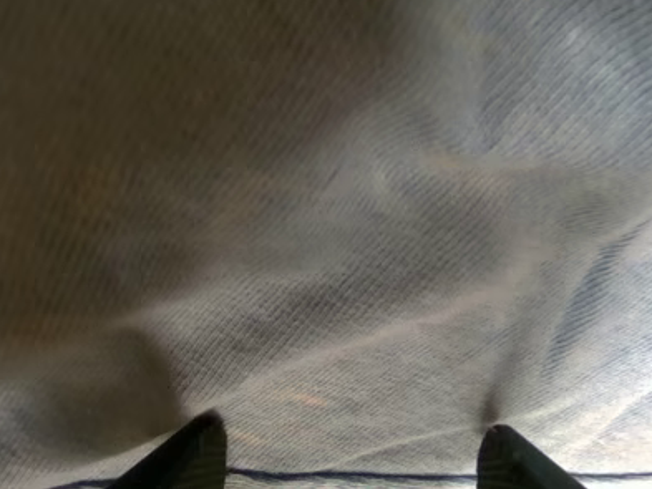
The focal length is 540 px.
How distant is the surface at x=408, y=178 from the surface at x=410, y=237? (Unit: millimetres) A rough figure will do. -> 9 millimetres.
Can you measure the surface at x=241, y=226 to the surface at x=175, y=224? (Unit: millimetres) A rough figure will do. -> 8 millimetres.
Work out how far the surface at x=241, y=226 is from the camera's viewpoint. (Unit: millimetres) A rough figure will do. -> 65 millimetres.
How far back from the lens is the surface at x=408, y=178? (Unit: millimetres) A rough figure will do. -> 63 millimetres.
